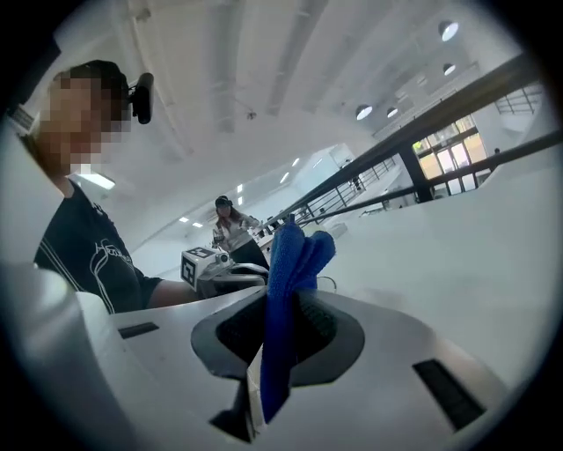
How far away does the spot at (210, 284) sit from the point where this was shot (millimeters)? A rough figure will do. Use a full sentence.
The camera depth at the spot at (210, 284) is 230 mm.
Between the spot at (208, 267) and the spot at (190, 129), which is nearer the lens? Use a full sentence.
Of the two, the spot at (190, 129) and the spot at (208, 267), the one nearest the camera is the spot at (208, 267).
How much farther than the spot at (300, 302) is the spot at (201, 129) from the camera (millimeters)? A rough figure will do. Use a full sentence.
The distance from the camera to the spot at (201, 129) exceeds that to the spot at (300, 302) by 2286 mm.
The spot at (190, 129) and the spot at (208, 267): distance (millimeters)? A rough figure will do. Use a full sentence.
In the real scene, the spot at (190, 129) and the spot at (208, 267) are separated by 3376 mm, point to point.
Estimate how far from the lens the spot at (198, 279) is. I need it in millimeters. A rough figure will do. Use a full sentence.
The distance from the camera to the spot at (198, 279) is 220 mm.
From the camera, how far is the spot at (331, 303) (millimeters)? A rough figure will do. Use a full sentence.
Along the camera's viewing axis, the spot at (331, 303) is 78 mm out.
